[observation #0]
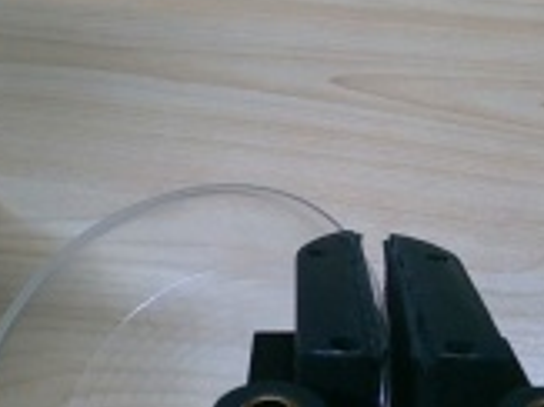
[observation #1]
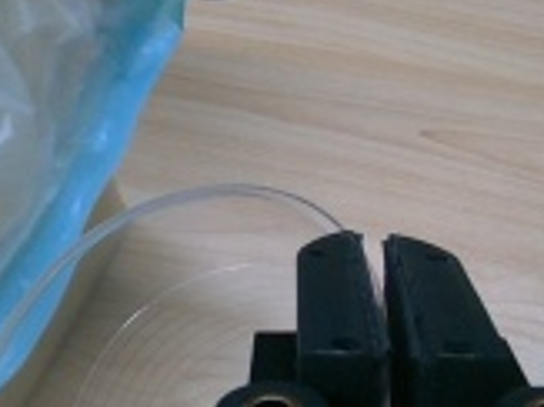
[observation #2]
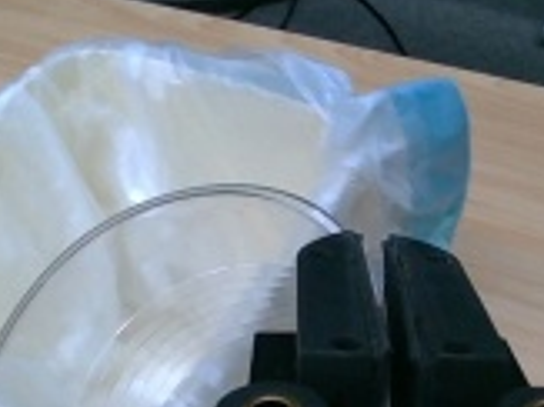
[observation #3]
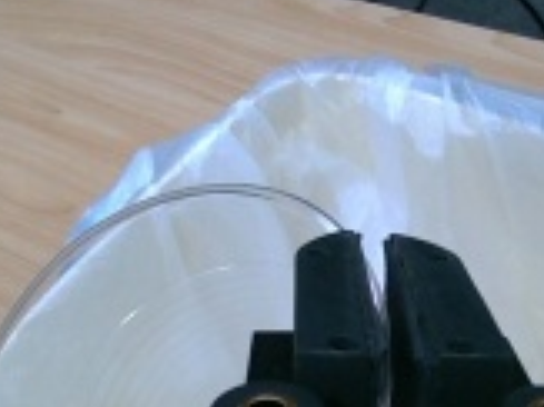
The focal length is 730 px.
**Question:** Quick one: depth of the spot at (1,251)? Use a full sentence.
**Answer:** The camera sees the spot at (1,251) at a depth of 40.8 cm.

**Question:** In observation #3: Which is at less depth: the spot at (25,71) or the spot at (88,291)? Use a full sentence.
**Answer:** Looking at the spot at (25,71) and the spot at (88,291), what sits nearer the lens is the spot at (88,291).

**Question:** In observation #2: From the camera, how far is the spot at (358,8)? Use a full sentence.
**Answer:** Along the camera's viewing axis, the spot at (358,8) is 173.6 cm out.

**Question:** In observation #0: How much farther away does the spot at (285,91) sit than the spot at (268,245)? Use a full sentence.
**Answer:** Relative to the camera, the spot at (285,91) is deeper than the spot at (268,245) by 3.5 cm.

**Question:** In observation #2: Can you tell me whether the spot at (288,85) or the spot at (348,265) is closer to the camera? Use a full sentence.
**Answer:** From the camera's viewpoint, the closer of the spot at (288,85) and the spot at (348,265) is the spot at (348,265).

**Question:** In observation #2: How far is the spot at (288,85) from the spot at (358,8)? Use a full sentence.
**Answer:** The distance from the spot at (288,85) to the spot at (358,8) is 152.3 cm.

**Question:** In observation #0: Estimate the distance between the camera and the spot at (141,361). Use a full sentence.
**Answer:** Relative to the camera, the spot at (141,361) sits at a depth of 21.9 cm.

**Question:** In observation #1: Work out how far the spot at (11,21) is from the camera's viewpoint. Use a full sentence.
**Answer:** In camera coordinates, the spot at (11,21) has a depth of 18.5 cm.

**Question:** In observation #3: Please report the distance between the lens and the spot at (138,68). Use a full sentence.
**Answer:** Measured from the camera, the spot at (138,68) is 50.1 cm away.

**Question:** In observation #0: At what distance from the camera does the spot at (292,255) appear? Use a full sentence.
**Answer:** The spot at (292,255) lies at roughly 23.2 cm from the camera.

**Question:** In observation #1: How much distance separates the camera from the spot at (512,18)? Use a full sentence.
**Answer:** Judging by eye, the spot at (512,18) is 34.8 cm from the camera.

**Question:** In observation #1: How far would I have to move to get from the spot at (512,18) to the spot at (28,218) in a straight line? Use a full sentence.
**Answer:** The spot at (28,218) lies at a distance from the spot at (512,18) of about 25.1 cm.

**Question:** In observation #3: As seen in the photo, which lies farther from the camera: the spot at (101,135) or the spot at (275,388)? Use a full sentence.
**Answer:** Between the spot at (101,135) and the spot at (275,388), the more distant from the lens is the spot at (101,135).

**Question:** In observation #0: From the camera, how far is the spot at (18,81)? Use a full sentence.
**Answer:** Looking through the camera, the spot at (18,81) is about 29.4 cm away.

